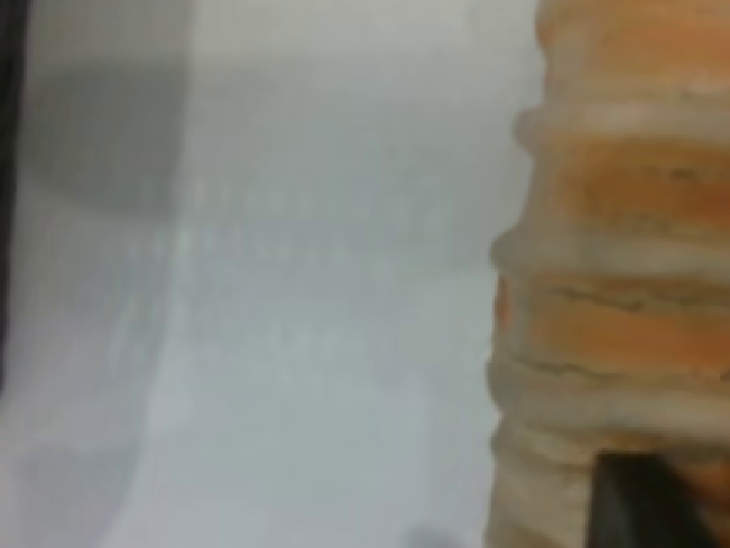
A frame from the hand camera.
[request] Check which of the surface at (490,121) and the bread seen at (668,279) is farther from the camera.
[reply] surface at (490,121)
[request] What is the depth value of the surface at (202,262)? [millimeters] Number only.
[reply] 180
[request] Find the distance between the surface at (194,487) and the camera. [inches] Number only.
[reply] 7.1
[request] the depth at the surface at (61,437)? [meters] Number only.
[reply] 0.188
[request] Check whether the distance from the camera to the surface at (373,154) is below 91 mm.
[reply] No
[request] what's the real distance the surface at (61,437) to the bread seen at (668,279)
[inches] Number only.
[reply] 5.2
